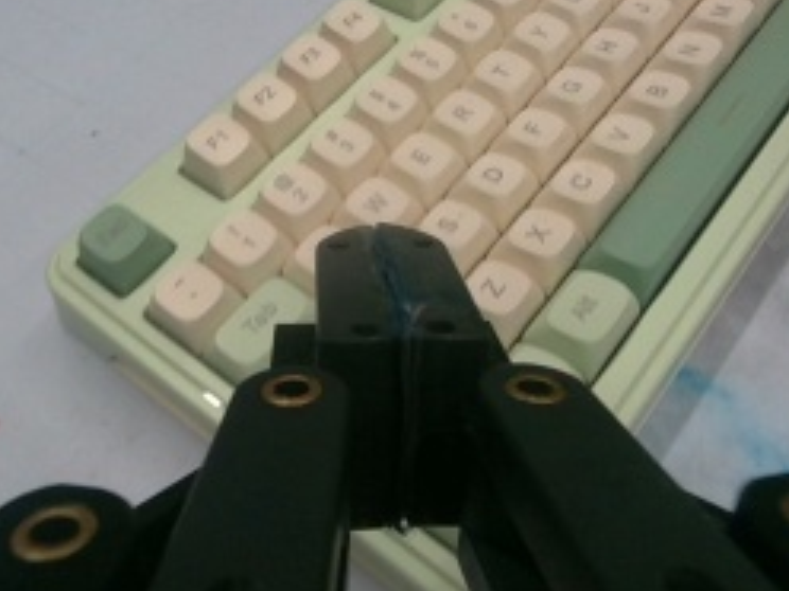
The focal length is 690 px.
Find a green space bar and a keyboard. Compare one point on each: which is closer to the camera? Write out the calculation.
Green space bar: pixel (647, 233), depth ≈ 15.8 cm
Keyboard: pixel (567, 106), depth ≈ 18.1 cm
Depths: 15.8 < 18.1
Answer: green space bar
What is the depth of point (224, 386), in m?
0.158
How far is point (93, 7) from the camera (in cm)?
29.7
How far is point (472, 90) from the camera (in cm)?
19.1
